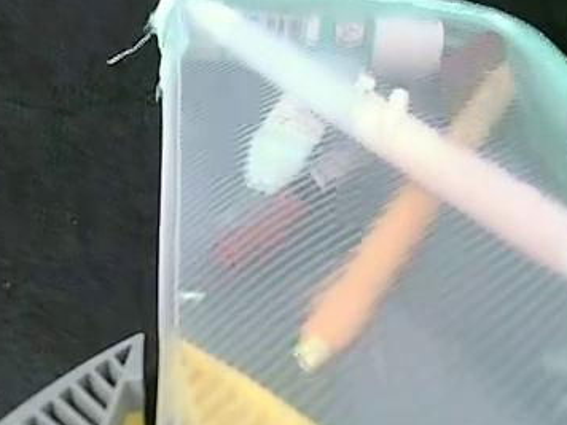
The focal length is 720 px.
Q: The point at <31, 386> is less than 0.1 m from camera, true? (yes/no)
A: no
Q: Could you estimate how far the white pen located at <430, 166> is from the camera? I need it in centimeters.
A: 23 cm
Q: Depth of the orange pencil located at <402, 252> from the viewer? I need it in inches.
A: 9 in
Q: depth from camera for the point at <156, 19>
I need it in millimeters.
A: 286 mm
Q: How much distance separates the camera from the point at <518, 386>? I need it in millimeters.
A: 232 mm
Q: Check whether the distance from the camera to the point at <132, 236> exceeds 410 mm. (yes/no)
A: no
